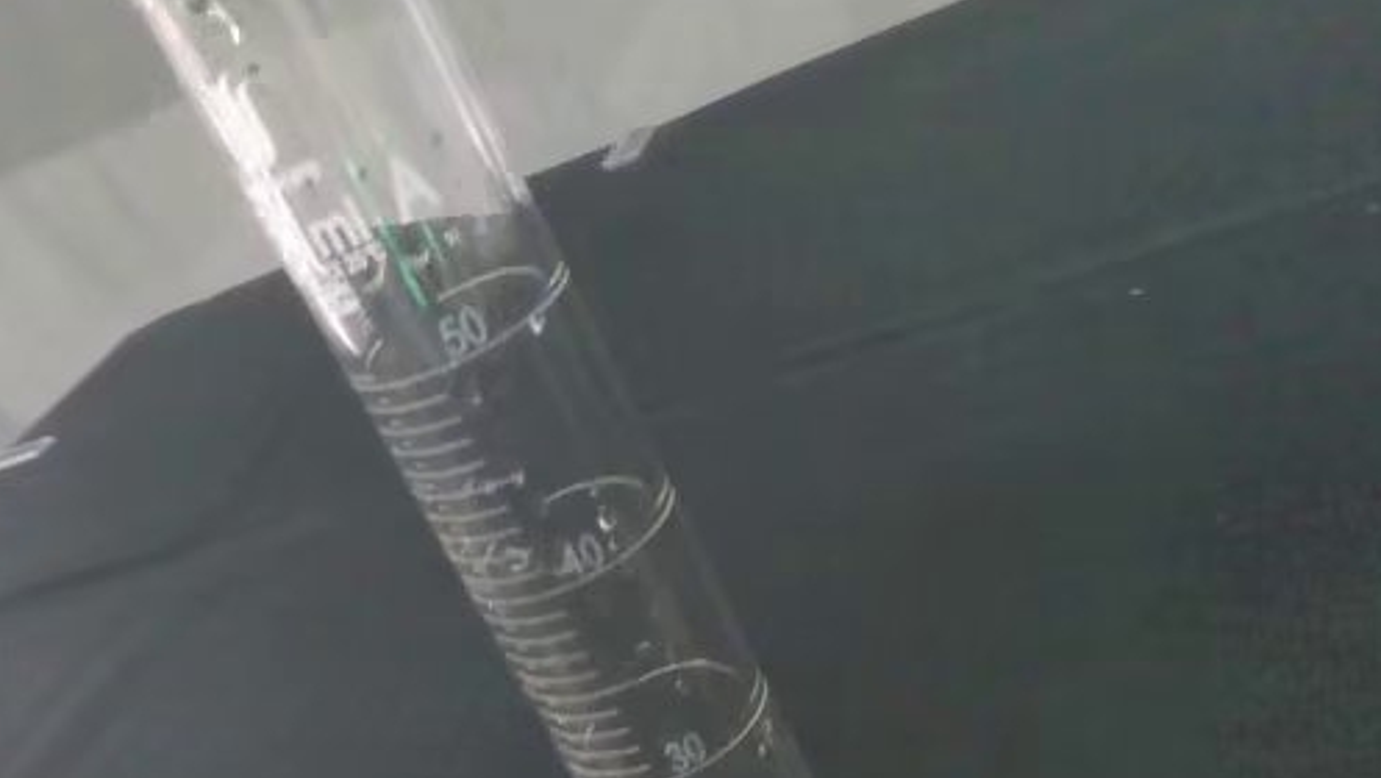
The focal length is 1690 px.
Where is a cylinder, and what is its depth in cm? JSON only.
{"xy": [318, 59], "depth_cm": 16.0}
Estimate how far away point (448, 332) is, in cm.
17.1
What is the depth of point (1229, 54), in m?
0.578
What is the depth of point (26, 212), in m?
2.107
